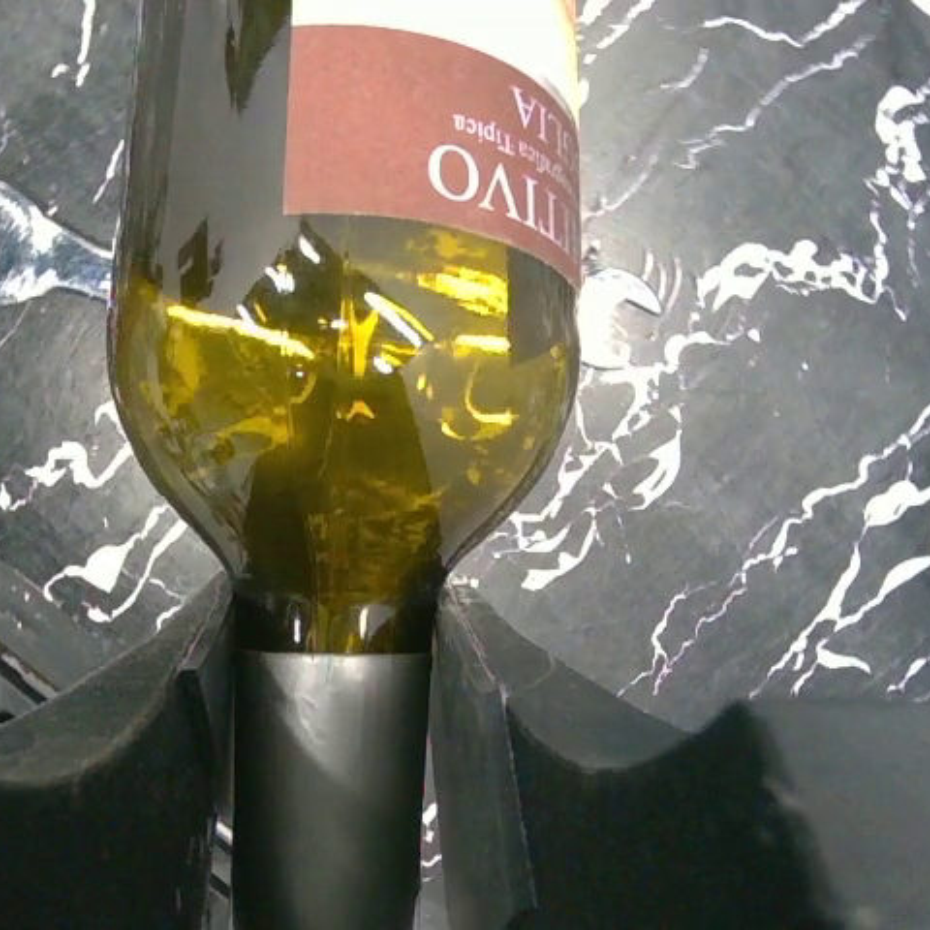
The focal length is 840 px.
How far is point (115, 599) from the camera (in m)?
0.329
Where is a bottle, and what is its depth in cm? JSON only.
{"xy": [345, 299], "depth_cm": 10.3}
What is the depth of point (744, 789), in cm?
3.7
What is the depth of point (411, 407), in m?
0.107
